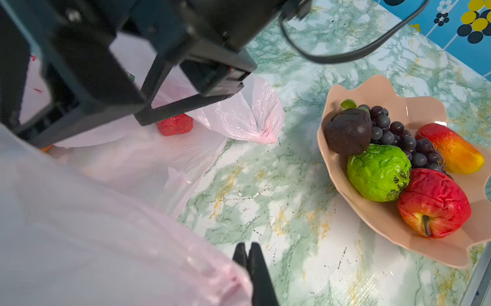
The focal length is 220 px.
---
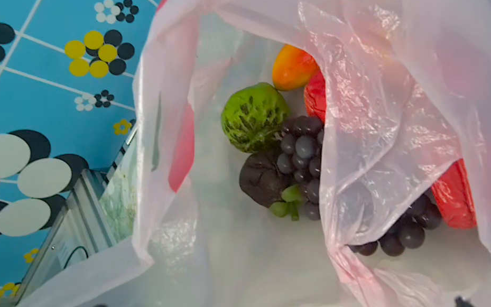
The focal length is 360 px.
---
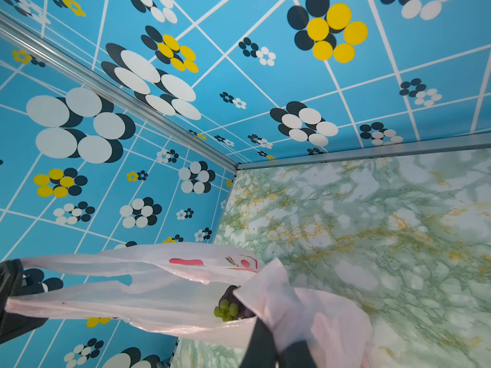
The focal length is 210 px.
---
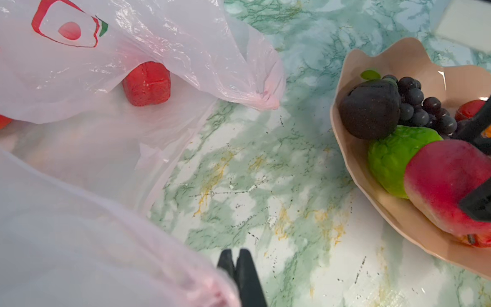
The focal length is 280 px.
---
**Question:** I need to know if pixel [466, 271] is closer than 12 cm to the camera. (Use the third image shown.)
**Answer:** nope

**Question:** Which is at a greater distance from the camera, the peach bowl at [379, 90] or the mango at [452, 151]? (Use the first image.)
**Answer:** the peach bowl

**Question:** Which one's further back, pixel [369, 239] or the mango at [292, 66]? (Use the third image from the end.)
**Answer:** the mango at [292, 66]

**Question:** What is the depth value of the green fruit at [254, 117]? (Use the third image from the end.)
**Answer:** approx. 35 cm

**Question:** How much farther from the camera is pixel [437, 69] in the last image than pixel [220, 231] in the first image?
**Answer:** 8 cm

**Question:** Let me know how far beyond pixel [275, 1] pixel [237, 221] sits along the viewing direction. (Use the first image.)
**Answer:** approx. 20 cm

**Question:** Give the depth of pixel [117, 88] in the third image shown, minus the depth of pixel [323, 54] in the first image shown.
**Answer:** 23 cm

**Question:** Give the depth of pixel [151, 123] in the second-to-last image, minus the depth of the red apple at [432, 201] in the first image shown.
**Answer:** 52 cm

